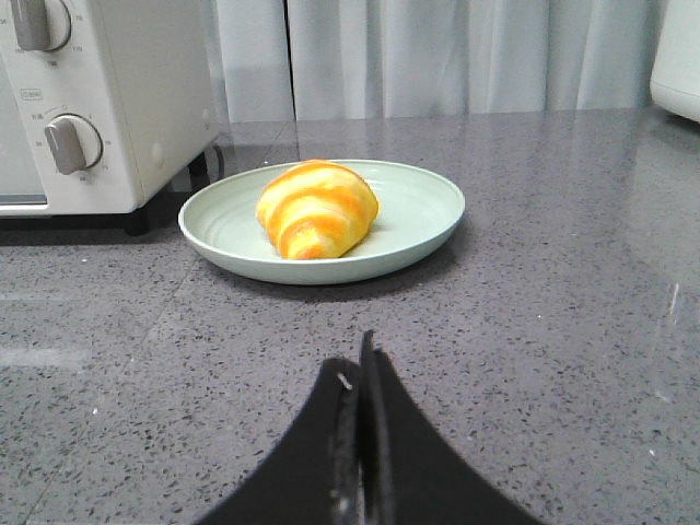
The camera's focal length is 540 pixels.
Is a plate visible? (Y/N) Y
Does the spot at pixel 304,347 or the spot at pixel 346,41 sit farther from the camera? Of the spot at pixel 304,347 and the spot at pixel 346,41, the one sitting further away is the spot at pixel 346,41.
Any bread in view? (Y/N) Y
